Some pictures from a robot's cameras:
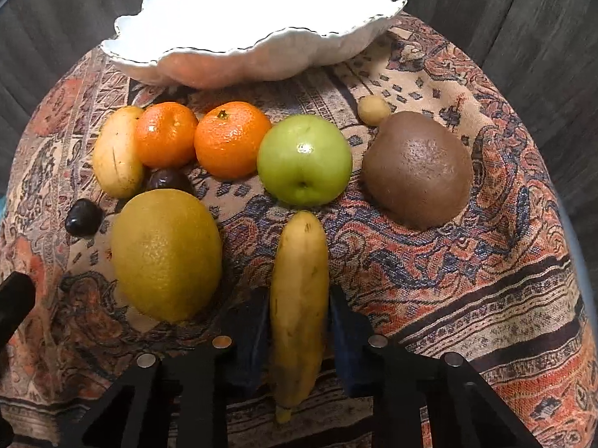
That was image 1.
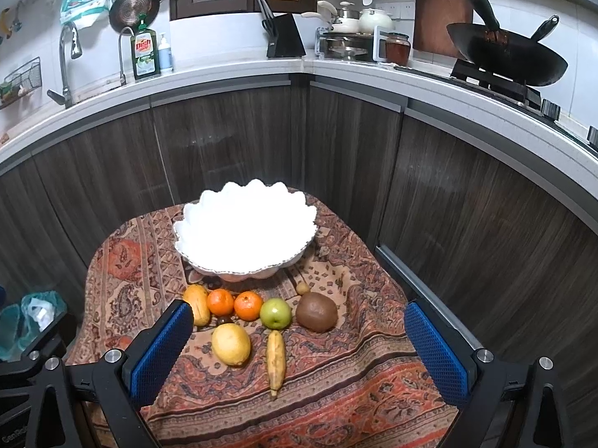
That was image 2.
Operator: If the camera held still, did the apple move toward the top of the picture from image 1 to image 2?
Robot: No.
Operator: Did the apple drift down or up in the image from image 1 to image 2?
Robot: Down.
